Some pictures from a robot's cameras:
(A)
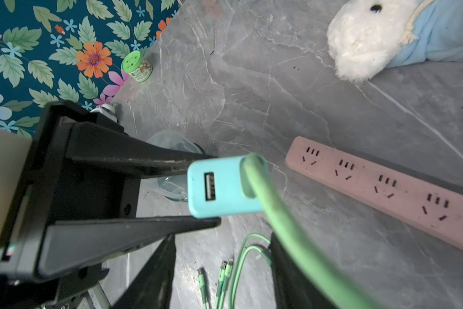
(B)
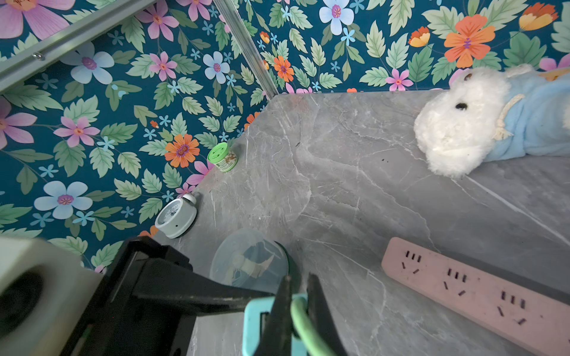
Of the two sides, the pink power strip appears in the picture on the right.
